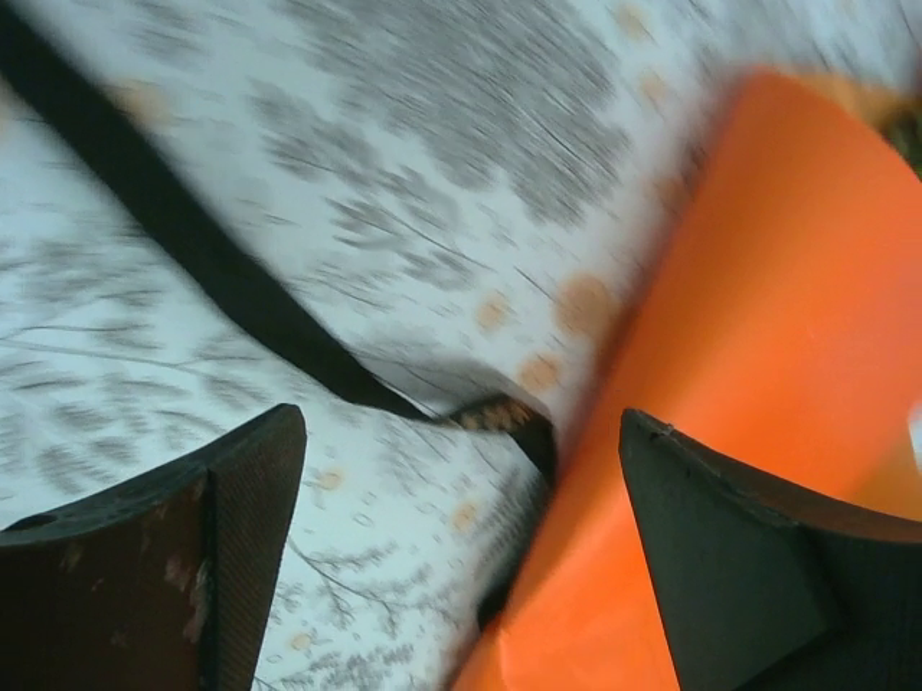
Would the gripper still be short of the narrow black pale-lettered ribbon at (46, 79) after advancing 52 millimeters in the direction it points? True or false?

True.

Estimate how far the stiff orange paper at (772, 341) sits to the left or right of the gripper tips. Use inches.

My estimate is 5.4 inches to the right.

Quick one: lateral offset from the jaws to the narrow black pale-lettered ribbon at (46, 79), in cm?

11.2 centimeters to the left.

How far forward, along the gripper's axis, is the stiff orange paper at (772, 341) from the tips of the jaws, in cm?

The stiff orange paper at (772, 341): 8.0 centimeters.

